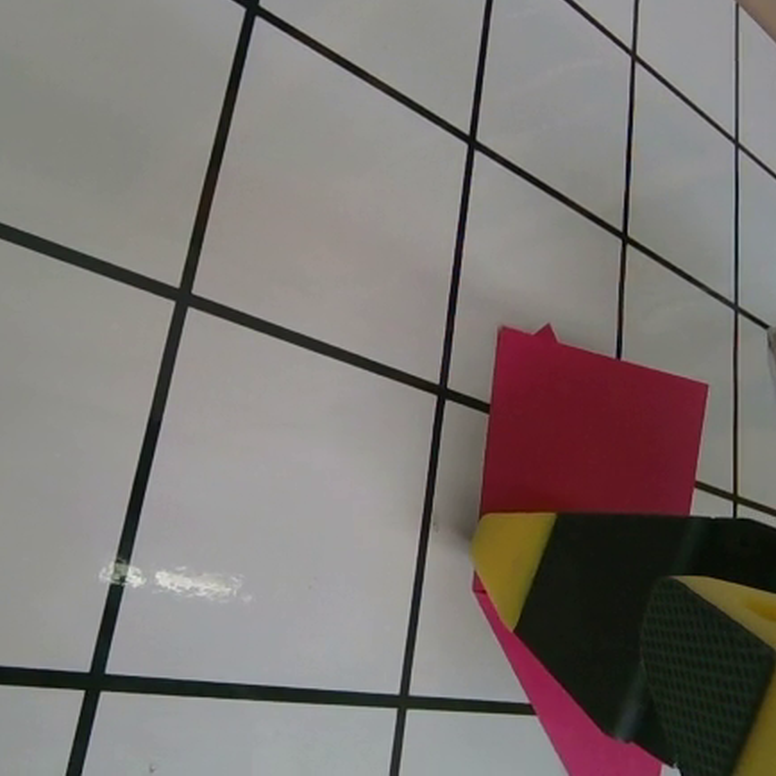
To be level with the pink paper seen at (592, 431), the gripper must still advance 6.8in.
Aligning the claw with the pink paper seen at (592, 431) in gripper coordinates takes 4.7in right and 3.3in down.
